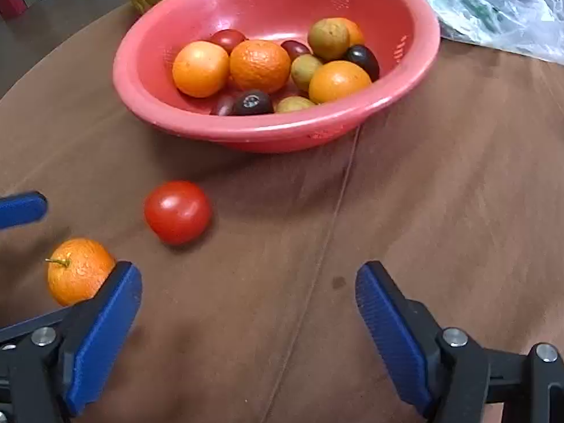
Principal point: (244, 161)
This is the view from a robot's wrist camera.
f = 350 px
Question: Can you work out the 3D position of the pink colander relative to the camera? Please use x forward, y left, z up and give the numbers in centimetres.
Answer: (25.5, -2.0, 13.8)

